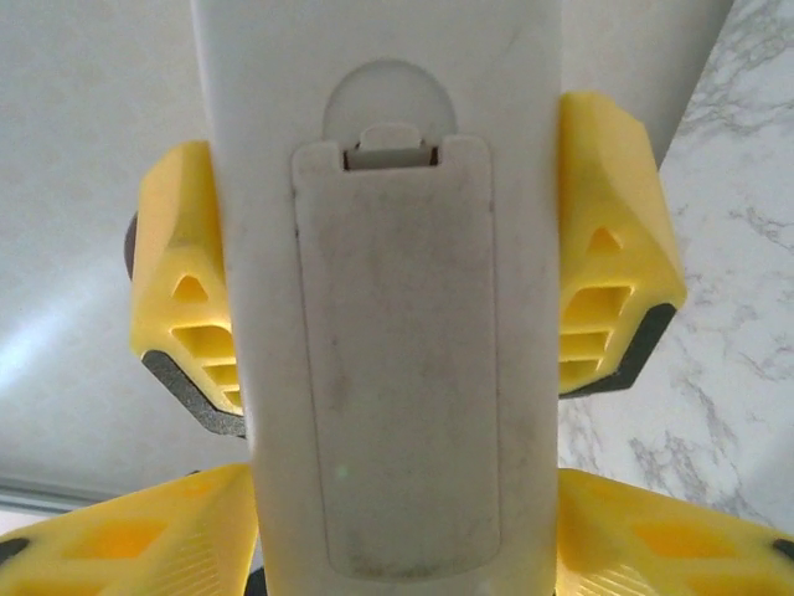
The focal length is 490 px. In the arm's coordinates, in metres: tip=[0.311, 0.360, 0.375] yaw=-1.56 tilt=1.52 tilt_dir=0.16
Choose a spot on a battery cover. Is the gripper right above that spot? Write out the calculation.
Battery cover: at (397, 373)
Spot straight below the gripper: right of the image
Error right in the image: about 0.037 m (measured parallel to the ground, though from here the point appears left of the landing spot)
Error up in the image: about -0.010 m
Image right, in the arm's axes = (cos(yaw), sin(yaw)) = (cos(-1.56), sin(-1.56)) = (0.011, -1.000)
Image up, in the arm's axes = (-sin(yaw), cos(yaw)) = (1.000, 0.011)
Move = error right * image right + error up * image up = 0.037 * (0.011, -1.000) + (-0.010) * (1.000, 0.011) = (-0.010, -0.037) m
New position = tip + move = (0.311, 0.360) + (-0.010, -0.037) = (0.301, 0.323) m
Distance to move = sqrt((-0.010)^2 + (-0.037)^2) = 0.038 m
Lined up (within 0.02 m)? 0.038 >= 0.02, so no
